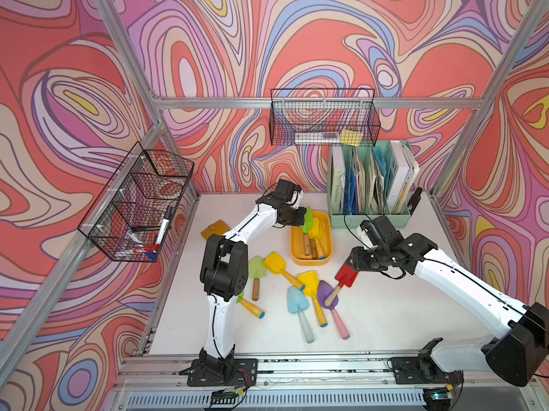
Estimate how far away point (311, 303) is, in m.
0.885
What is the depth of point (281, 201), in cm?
73.7
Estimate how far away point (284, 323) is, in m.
0.843
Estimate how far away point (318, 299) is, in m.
0.879
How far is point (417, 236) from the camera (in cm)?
56.5
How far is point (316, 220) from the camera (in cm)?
108.2
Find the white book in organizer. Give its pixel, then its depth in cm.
(404, 179), 98.7 cm
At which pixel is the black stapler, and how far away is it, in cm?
(415, 198), 117.1 cm
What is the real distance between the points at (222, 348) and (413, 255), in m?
0.508
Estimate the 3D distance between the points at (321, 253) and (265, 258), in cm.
22.3
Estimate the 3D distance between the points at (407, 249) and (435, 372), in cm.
37.2
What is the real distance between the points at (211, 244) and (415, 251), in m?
0.442
